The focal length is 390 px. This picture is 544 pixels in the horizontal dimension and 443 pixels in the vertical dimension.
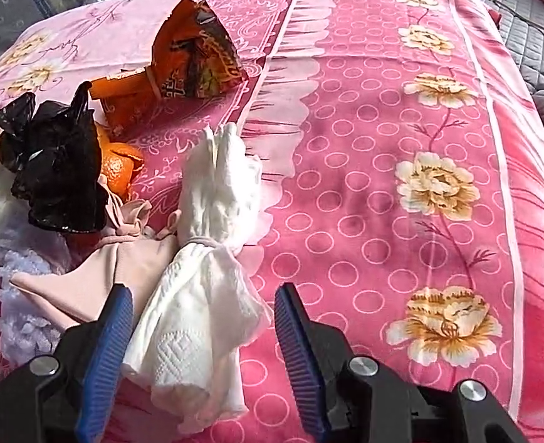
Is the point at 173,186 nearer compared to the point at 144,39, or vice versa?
the point at 173,186

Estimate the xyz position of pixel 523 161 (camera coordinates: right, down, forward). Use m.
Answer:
(0.174, -0.036, 0.221)

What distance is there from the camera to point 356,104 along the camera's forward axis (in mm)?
256

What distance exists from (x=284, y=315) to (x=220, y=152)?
0.112 m

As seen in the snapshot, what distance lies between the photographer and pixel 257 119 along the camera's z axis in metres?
0.272

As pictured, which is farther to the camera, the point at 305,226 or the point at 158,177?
the point at 158,177

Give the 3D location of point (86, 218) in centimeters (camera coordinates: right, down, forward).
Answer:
(-9.3, -0.1, 18.0)

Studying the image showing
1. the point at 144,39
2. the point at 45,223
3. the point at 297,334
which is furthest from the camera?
the point at 144,39

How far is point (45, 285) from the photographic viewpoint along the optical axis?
13.7 centimetres

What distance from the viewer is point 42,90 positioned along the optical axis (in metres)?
0.373

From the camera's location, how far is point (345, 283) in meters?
0.185

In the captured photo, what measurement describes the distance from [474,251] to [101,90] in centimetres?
27.0

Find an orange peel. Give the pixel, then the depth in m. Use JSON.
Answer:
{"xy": [121, 166], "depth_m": 0.232}

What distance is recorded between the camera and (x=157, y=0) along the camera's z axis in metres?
0.461

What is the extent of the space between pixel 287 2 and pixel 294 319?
0.392m

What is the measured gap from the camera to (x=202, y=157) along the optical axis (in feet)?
0.665

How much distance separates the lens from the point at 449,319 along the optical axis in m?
0.159

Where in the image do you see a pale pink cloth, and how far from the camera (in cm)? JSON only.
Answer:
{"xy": [105, 270], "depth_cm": 17.3}

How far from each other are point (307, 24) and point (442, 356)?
1.042 feet

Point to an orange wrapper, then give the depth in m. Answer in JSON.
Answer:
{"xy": [193, 56], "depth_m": 0.270}
